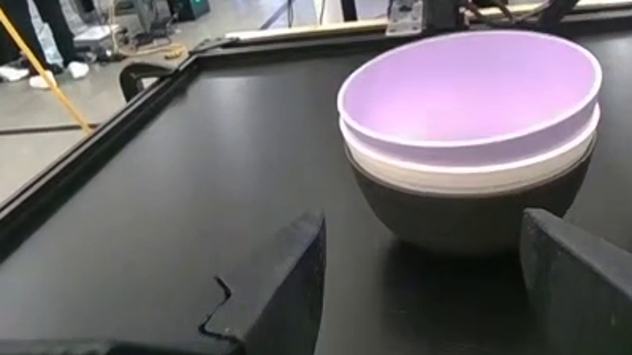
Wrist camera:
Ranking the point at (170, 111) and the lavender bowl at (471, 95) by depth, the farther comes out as the point at (170, 111).
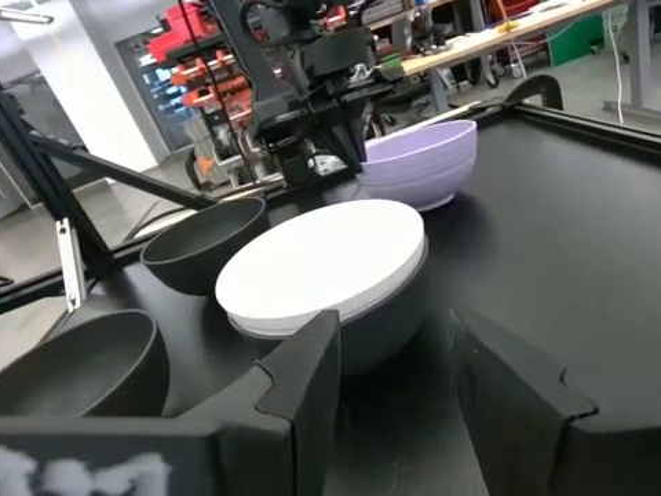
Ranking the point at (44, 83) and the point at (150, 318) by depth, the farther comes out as the point at (44, 83).
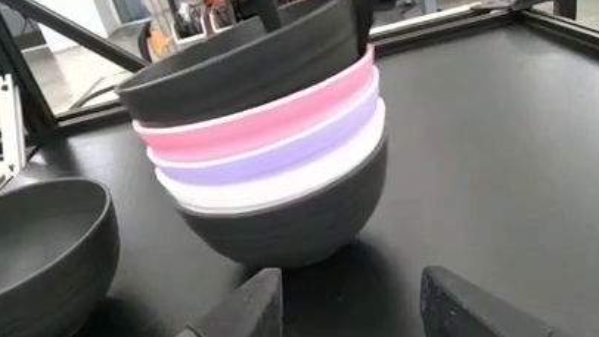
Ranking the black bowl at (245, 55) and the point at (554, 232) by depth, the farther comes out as the point at (554, 232).
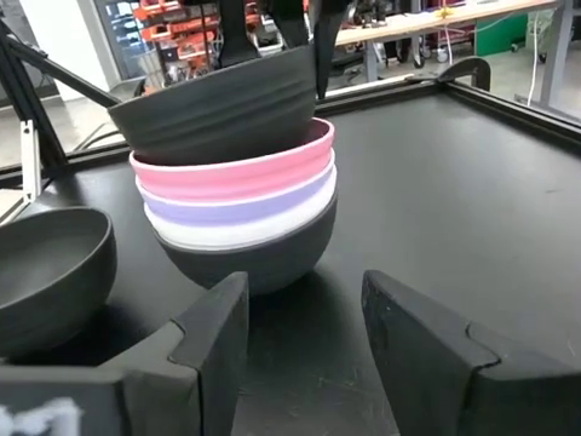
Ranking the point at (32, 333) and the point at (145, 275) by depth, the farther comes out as the point at (145, 275).
